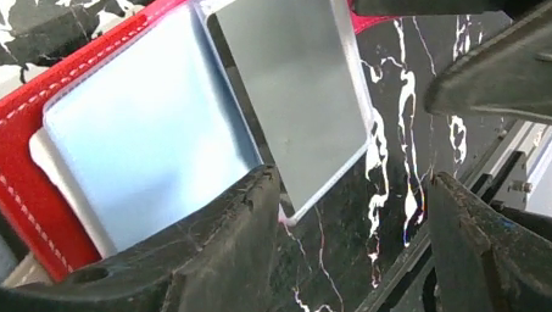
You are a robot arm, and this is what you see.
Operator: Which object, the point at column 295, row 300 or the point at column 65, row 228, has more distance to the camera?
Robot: The point at column 295, row 300
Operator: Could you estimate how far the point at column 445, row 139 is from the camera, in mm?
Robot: ~349 millimetres
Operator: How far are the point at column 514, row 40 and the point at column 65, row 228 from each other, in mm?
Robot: ~129 millimetres
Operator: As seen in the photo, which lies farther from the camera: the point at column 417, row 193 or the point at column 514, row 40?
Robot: The point at column 417, row 193
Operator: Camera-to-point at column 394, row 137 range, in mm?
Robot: ~297 millimetres
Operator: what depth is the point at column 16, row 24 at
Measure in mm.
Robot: ~142 millimetres
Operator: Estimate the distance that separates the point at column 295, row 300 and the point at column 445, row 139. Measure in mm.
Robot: ~164 millimetres
